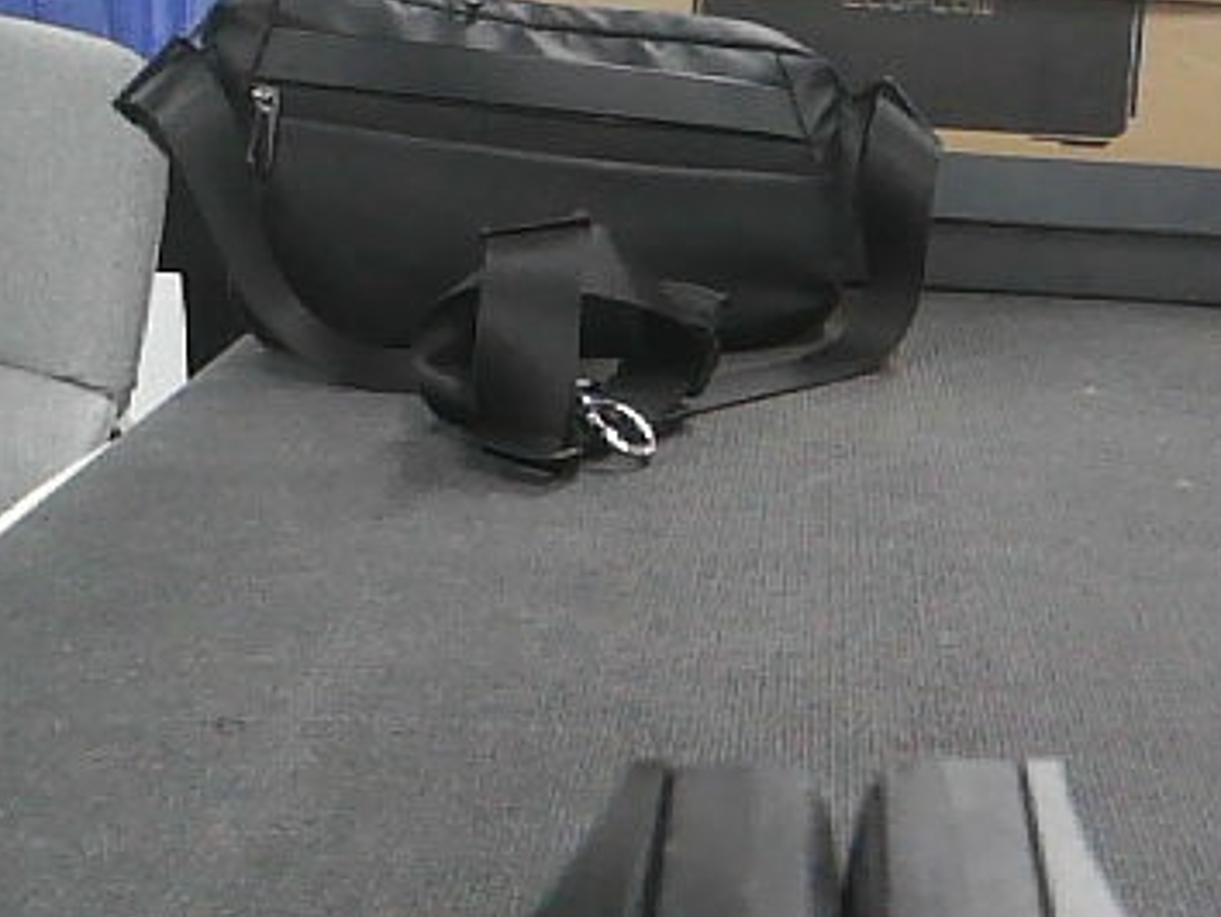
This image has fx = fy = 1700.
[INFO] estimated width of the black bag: 324 mm
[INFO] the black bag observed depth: 732 mm
